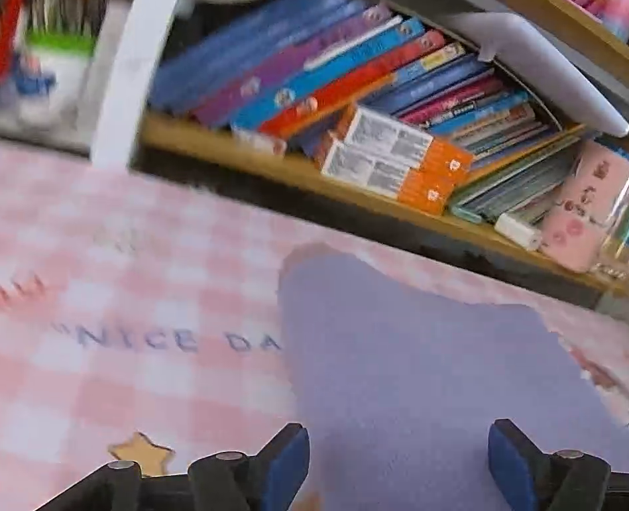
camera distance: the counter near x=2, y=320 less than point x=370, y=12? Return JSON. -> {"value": true}
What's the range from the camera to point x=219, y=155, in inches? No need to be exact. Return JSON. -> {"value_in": 19}
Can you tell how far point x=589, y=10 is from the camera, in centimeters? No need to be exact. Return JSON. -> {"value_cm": 51}
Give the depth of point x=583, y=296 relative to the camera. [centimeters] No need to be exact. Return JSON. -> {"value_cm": 64}
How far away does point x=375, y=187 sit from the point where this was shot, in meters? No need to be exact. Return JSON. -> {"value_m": 0.52}
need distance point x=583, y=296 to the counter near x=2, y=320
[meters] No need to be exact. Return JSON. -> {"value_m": 0.69}
